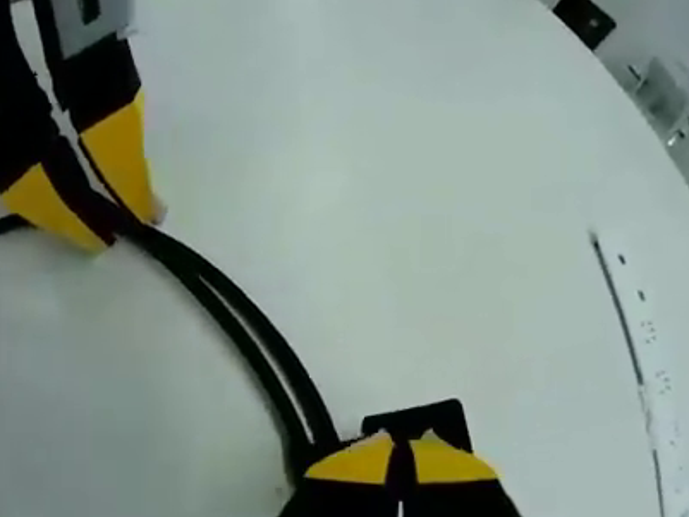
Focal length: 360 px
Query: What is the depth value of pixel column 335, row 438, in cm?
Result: I'd say 11.8 centimetres.
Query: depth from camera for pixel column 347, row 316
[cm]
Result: 14.8 centimetres.
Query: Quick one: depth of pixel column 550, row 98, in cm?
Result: About 35.5 centimetres.
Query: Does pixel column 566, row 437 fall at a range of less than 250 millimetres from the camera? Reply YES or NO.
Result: YES
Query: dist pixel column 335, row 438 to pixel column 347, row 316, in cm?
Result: They're about 5.0 centimetres apart.
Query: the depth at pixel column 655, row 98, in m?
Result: Pixel column 655, row 98 sits about 1.493 metres away.
